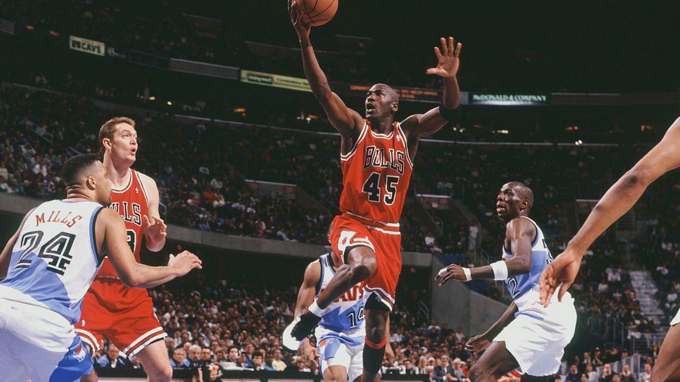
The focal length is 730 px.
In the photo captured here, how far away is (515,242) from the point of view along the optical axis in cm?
646

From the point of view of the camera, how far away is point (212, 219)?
24661 millimetres

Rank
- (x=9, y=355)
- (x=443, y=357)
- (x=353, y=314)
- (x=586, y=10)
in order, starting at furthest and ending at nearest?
(x=586, y=10)
(x=443, y=357)
(x=353, y=314)
(x=9, y=355)

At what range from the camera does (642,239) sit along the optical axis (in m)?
29.4

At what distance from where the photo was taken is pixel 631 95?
34.0 metres

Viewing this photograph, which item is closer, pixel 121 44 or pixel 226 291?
pixel 226 291

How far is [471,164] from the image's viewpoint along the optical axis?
34.1m

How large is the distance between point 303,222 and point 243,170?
155 inches

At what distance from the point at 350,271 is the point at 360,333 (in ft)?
5.92

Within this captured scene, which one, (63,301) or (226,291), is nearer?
(63,301)

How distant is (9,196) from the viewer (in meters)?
18.7

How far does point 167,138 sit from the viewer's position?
91.3 feet

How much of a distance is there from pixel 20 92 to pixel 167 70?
22.5 ft

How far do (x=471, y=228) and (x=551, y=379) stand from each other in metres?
10.6

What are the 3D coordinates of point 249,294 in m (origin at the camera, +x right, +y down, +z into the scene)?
(-3.02, 3.47, 24.57)

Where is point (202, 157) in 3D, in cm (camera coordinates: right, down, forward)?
(-526, -127, 2813)

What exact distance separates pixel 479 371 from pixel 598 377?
1517 centimetres

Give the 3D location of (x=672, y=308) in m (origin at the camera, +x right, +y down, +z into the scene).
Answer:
(11.54, 4.08, 24.99)

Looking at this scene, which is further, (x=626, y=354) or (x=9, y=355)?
(x=626, y=354)

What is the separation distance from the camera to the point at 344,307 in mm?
7704

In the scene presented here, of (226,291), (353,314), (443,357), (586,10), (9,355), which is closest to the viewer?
(9,355)

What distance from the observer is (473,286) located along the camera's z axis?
91.2 ft

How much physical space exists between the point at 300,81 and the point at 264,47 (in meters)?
3.52
